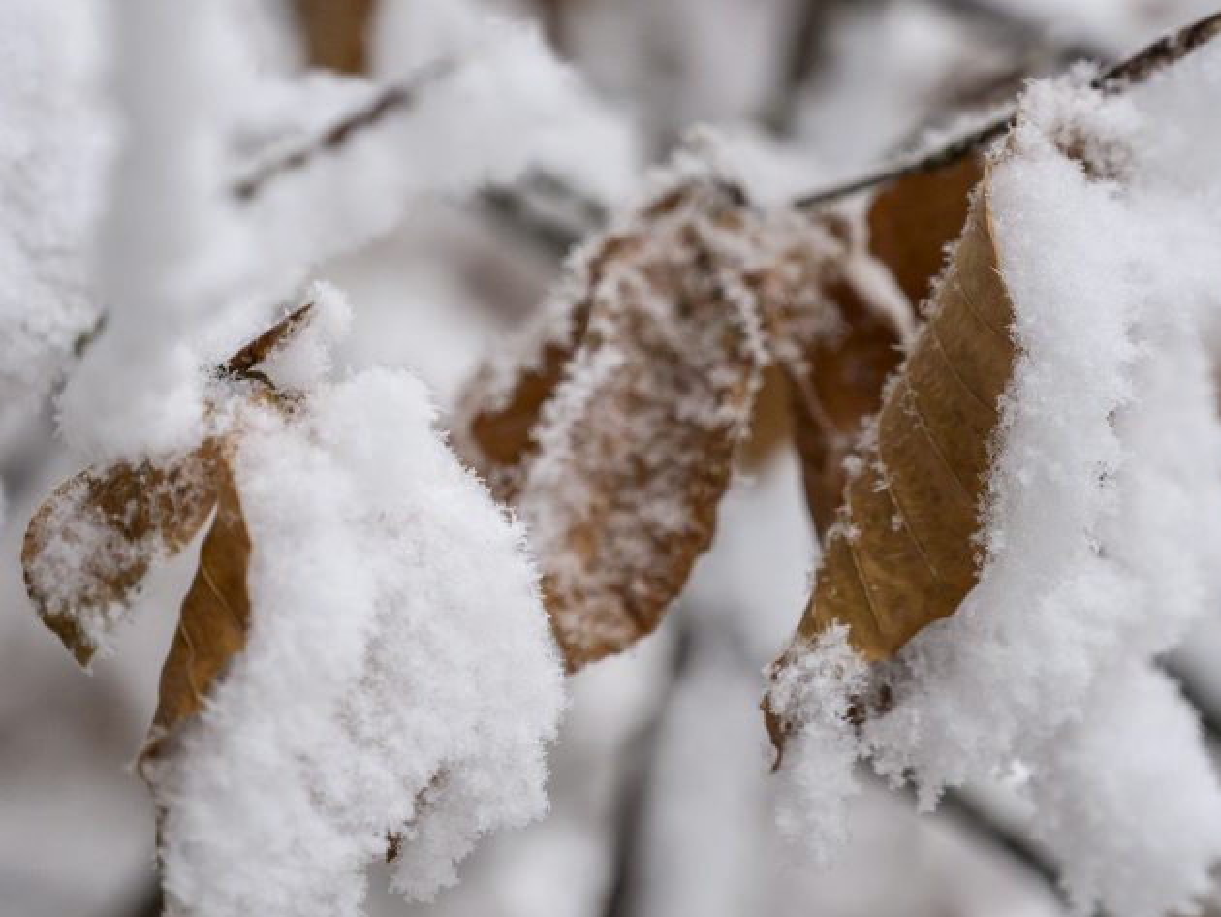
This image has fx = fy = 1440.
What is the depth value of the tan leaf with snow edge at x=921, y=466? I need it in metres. 0.129 m.
